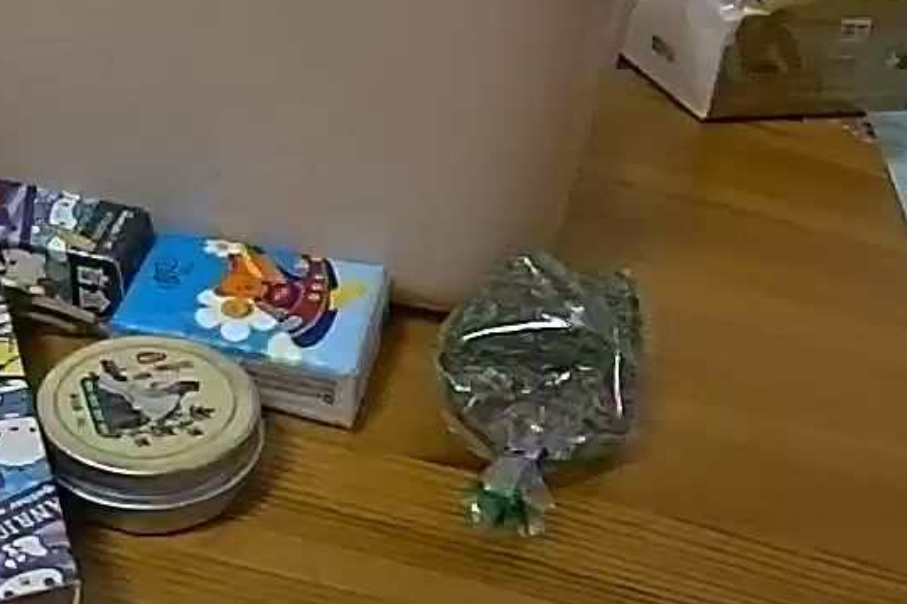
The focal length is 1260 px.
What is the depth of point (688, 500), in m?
0.314
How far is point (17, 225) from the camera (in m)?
0.338
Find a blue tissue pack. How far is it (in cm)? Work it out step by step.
Location: (260, 323)
Edges: (132, 285), (378, 352)
Size in the image = sqrt((378 - 132)^2 + (352 - 285)^2) = 255 px
True size: about 6.6 cm
Depth = focal length * true size / size in the image = 1260 * 6.6 / 255 = 32.6 cm
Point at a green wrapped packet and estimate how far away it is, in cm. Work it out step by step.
Location: (547, 365)
Edges: (436, 384), (636, 407)
Size in the image = sqrt((636 - 436)^2 + (407 - 384)^2) = 201 px
True size: about 5.2 cm
Depth = focal length * true size / size in the image = 1260 * 5.2 / 201 = 32.6 cm
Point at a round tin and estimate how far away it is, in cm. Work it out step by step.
Location: (154, 424)
Edges: (55, 466), (257, 395)
Size in the image = sqrt((257 - 55)^2 + (466 - 395)^2) = 214 px
True size: about 5.1 cm
Depth = focal length * true size / size in the image = 1260 * 5.1 / 214 = 30.0 cm
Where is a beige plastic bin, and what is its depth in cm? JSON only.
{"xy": [159, 10], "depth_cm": 29.8}
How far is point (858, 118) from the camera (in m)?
0.515
